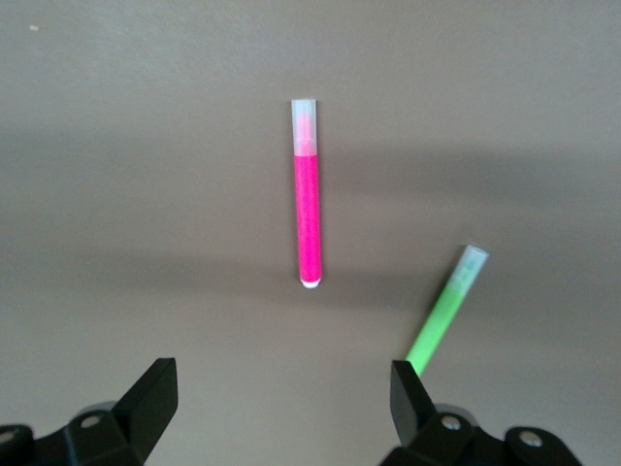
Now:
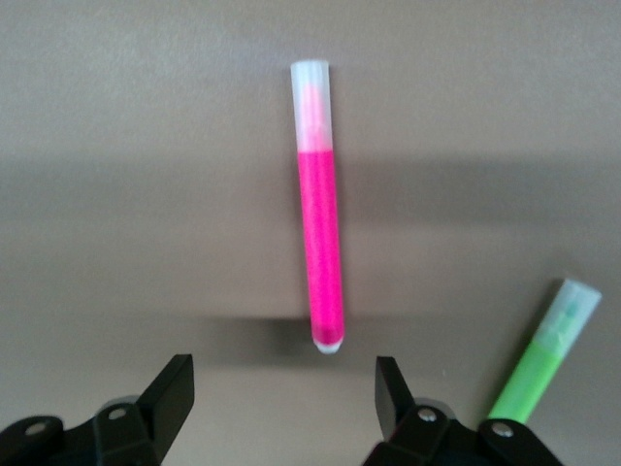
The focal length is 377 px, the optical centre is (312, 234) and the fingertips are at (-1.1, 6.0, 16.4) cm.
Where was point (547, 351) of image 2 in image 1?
[455, 293]
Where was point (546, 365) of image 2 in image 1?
[454, 301]
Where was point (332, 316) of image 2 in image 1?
[313, 266]
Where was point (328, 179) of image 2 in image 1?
[313, 173]
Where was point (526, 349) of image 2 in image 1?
[442, 291]
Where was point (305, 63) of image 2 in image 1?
[300, 101]
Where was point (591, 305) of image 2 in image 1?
[482, 261]
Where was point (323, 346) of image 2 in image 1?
[307, 283]
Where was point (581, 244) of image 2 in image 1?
[478, 221]
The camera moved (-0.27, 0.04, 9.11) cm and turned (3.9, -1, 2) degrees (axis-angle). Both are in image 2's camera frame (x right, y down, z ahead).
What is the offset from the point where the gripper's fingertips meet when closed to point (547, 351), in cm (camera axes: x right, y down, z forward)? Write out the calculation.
Match in image 1: (455, 293)
Lens distortion: small
Corrected for the turn = (455, 293) rotated by (-3.9, 1, -2) degrees = (467, 315)
Parallax in x = 467 - 547 = -80 px
Pixels from centre = 467 - 312 = 155 px
Depth = (focal length * move right - pixels from centre * move ahead) / parallax = (377 * (-0.27) - 155 * 9.11) / (-80) = (-101.79 - 1412.05) / (-80) = -1513.84 / (-80) = 18.9 cm
Right of the camera ≈ 11.9 cm
Down from the camera ≈ 6.0 cm
From the fingertips = (right, down, depth) - fingertips = (11.9, 6.0, 18.9) - (-1.1, 6.0, 16.4) = (13.0, 0.0, 2.5) cm
Between the fingers? no
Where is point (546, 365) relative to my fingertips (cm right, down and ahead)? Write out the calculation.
Match in image 1: (454, 301)
Lens distortion: small
Corrected for the turn = (454, 301) rotated by (-3.9, 1, -2) degrees = (466, 323)
Parallax in x = 466 - 546 = -80 px
Pixels from centre = 466 - 312 = 154 px
Depth = (focal length * move right - pixels from centre * move ahead) / parallax = (377 * (-0.27) - 154 * 9.11) / (-80) = (-101.79 - 1402.94) / (-80) = -1504.73 / (-80) = 18.8 cm
Right of the camera = (x - centre x) * depth / focal length = (546 - 312) * 18.8 / 377 = 11.7 cm
Down from the camera = (y - centre y) * depth / focal length = (365 - 234) * 18.8 / 377 = 6.5 cm
From the fingertips = (right, down, depth) - fingertips = (11.7, 6.5, 18.8) - (-1.1, 6.0, 16.4) = (12.8, 0.5, 2.4) cm
Between the fingers? no
